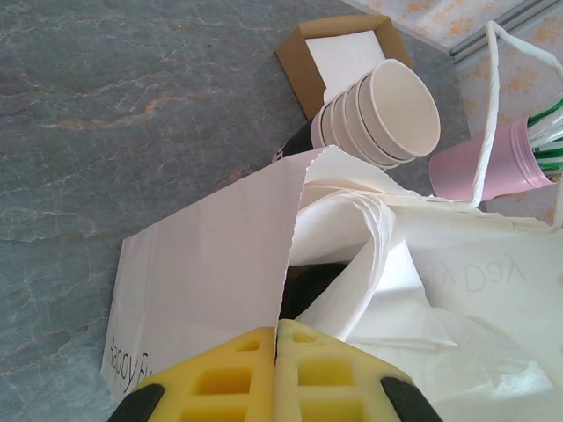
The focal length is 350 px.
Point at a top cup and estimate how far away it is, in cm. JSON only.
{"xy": [398, 105], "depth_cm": 32.5}
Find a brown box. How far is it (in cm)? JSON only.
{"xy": [294, 54], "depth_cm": 44.8}
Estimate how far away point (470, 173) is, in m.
0.552
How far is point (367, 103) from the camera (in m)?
0.276
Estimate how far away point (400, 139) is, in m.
0.316
